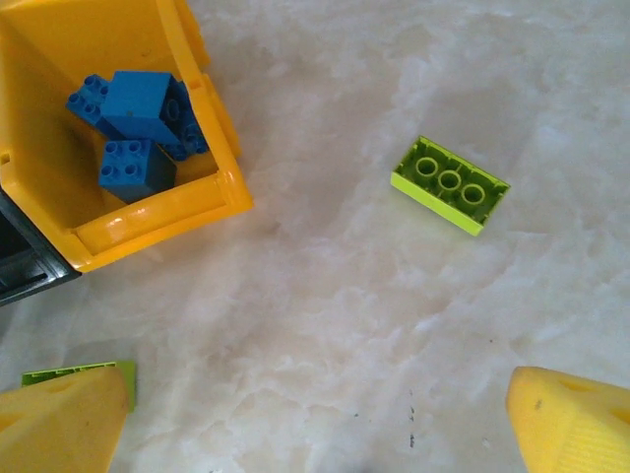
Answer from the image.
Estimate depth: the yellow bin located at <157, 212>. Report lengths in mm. Somewhere near 235 mm.
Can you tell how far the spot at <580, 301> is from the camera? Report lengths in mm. It's roughly 226 mm from the lens.
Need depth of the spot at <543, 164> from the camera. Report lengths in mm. Estimated at 252 mm.
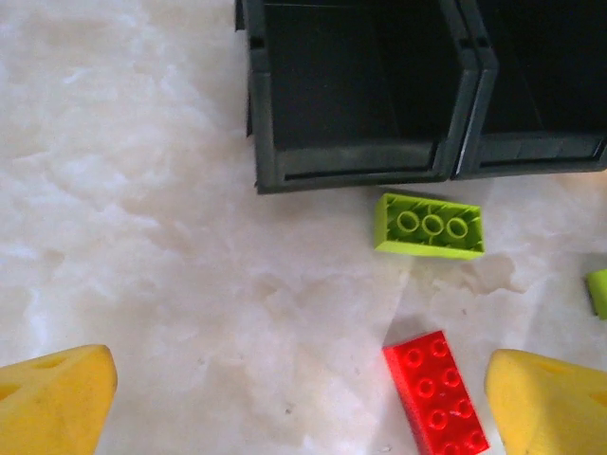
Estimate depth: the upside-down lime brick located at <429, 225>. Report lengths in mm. Somewhere near 233 mm.
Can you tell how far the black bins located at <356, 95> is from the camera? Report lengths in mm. It's roughly 274 mm from the lens.
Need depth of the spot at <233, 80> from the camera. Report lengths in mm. Estimated at 264 mm.
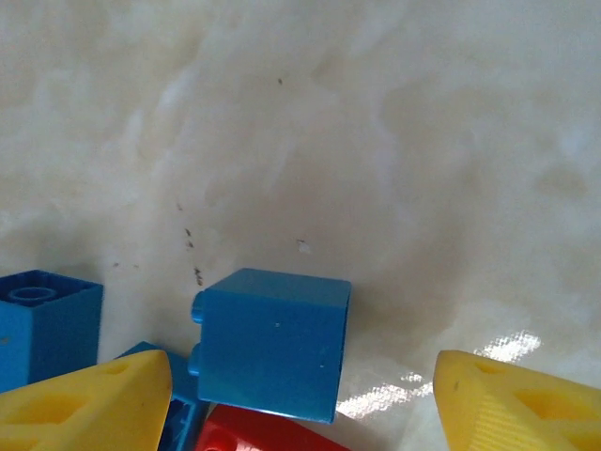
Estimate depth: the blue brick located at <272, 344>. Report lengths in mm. Somewhere near 95 mm.
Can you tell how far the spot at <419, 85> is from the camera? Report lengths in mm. It's roughly 115 mm from the lens.
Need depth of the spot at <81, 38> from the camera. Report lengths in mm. Estimated at 133 mm.
